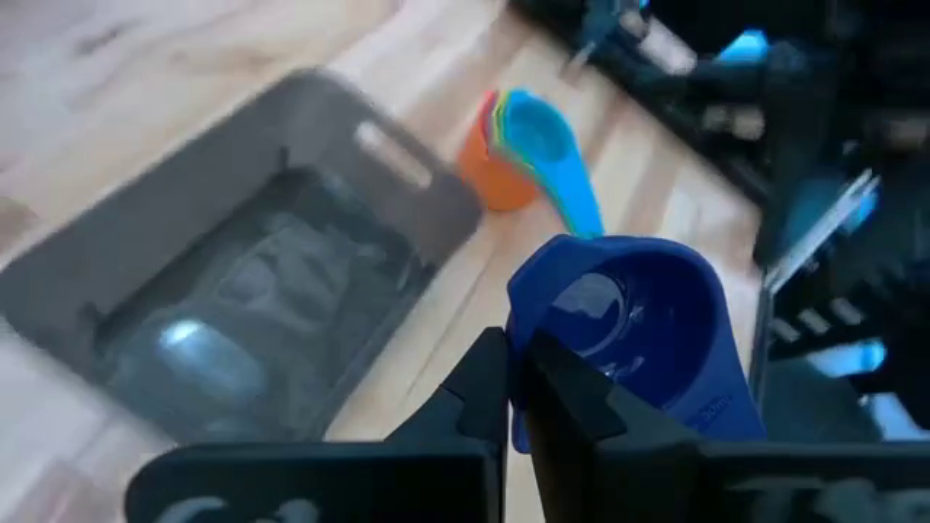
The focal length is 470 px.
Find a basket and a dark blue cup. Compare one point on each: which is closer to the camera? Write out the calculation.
Basket: pixel (218, 321), depth ≈ 27.3 cm
Dark blue cup: pixel (641, 339), depth ≈ 12.4 cm
Compare the depths: 12.4 < 27.3
Answer: dark blue cup
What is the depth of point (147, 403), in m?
0.24
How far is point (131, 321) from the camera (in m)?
0.25
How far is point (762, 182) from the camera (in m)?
0.60
